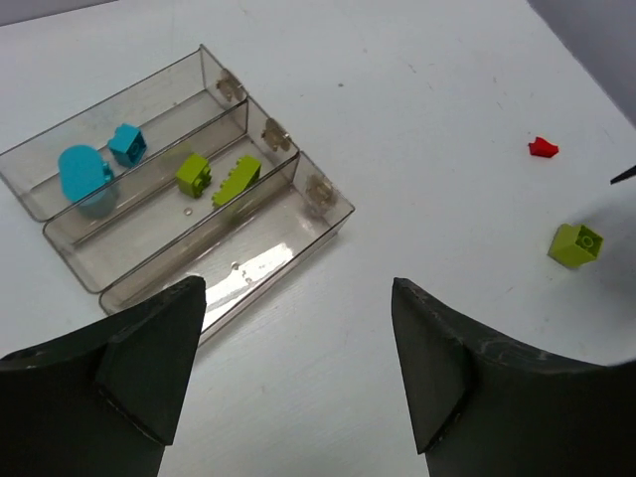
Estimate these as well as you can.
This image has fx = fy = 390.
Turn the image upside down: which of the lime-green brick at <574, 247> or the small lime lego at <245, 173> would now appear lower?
the small lime lego
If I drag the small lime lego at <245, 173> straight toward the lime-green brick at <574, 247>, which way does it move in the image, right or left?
right
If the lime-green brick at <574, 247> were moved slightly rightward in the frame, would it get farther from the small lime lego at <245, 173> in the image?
yes
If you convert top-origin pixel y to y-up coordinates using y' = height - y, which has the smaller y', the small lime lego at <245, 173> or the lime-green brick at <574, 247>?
the lime-green brick
